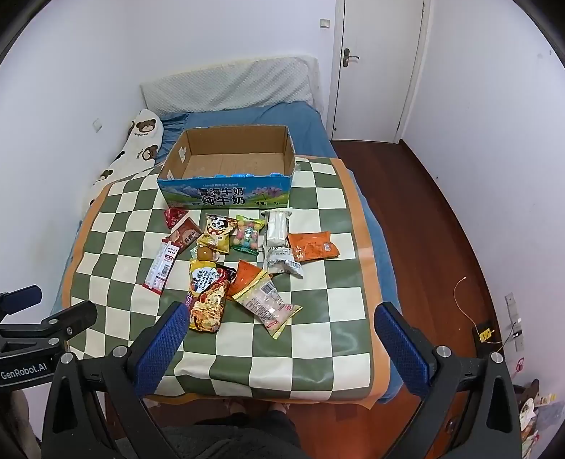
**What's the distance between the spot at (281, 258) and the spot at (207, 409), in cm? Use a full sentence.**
The actual distance between the spot at (281, 258) and the spot at (207, 409) is close to 98.7 cm.

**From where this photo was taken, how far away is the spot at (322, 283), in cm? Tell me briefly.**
The camera depth at the spot at (322, 283) is 47.0 cm.

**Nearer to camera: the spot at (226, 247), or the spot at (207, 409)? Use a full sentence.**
Out of the spot at (226, 247) and the spot at (207, 409), closest to the camera is the spot at (226, 247).

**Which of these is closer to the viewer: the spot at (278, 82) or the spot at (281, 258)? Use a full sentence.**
From the camera's viewpoint, the closer of the spot at (278, 82) and the spot at (281, 258) is the spot at (281, 258).

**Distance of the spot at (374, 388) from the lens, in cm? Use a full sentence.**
In this image, the depth of the spot at (374, 388) is roughly 33.8 cm.

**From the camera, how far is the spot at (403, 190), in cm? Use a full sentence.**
From where the picture was taken, the spot at (403, 190) is about 170.7 cm away.

